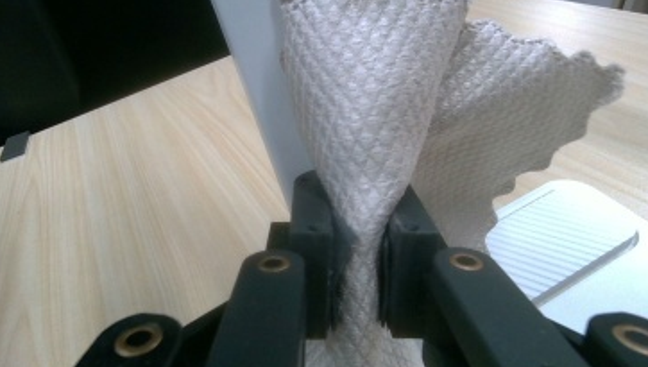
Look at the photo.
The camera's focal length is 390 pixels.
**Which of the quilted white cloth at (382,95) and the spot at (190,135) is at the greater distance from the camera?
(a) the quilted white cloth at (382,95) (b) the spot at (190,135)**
(b) the spot at (190,135)

